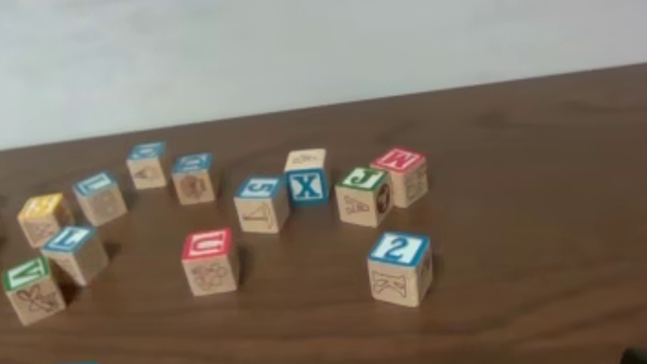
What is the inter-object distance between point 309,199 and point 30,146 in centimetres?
38.1

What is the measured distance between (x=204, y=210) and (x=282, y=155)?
98mm

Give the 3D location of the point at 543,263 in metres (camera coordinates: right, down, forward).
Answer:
(0.132, 0.050, 0.365)

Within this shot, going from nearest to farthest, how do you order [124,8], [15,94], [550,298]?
[550,298]
[124,8]
[15,94]

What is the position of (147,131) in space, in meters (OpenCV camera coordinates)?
(-0.190, -0.054, 0.637)

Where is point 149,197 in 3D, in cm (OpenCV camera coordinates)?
(-15.1, 1.4, 50.9)

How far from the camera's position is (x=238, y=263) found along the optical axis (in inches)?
15.33

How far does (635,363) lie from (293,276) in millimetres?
310

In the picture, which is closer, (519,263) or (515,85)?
(519,263)

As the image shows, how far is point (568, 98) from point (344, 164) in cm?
21.7

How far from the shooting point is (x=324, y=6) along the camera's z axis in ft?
1.889

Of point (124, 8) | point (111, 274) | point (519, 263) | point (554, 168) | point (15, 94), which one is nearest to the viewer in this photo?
point (519, 263)

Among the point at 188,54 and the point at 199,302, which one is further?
the point at 188,54

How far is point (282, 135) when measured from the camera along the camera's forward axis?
580mm

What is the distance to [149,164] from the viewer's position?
511mm

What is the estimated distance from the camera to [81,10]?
0.581 meters

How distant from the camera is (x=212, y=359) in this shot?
1.099 feet

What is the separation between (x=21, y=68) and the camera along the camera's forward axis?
0.613 meters

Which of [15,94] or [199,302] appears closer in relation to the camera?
[199,302]

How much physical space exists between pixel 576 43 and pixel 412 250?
35.5 centimetres

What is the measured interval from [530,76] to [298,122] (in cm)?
23.4

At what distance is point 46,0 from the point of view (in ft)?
1.896

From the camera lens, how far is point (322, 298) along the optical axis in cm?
36.6
